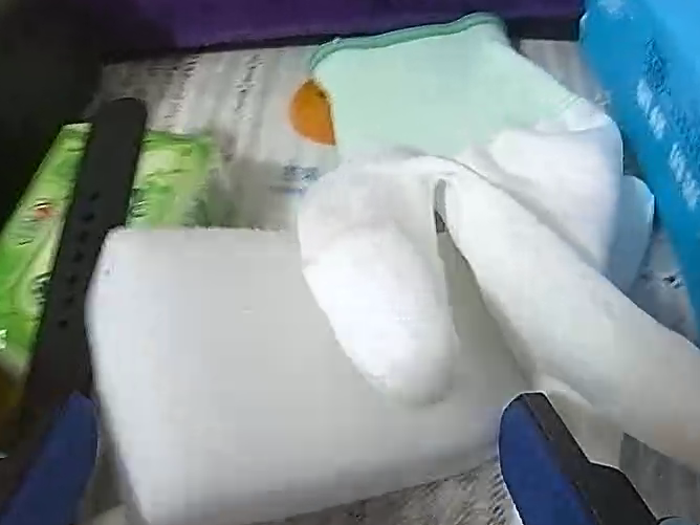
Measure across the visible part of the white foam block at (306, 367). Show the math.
Actual span ≈ 5.5 cm
Opposite edges: (287, 233), (326, 507)
Span in pixels = sqrt((326 - 287)^2 + (507 - 233)^2) = 277 px
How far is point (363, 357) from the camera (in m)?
0.114
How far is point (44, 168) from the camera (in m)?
0.181
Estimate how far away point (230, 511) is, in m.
0.110
